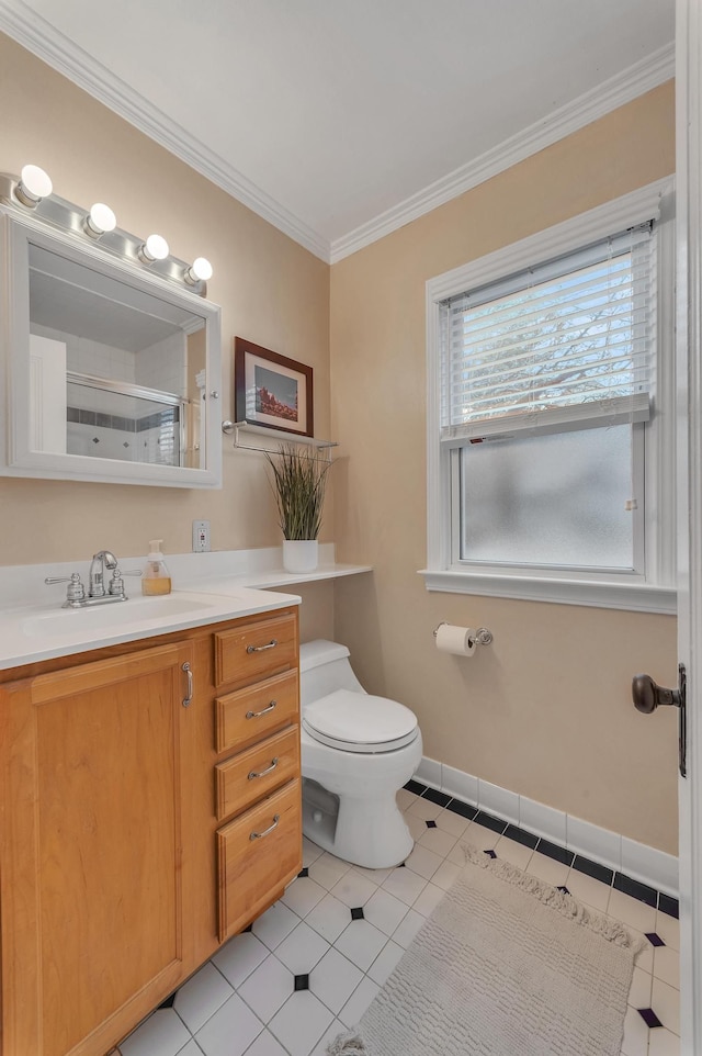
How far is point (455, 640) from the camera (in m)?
1.742
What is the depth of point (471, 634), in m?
1.751
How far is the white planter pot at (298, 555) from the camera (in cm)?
188.0
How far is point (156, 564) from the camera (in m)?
1.432
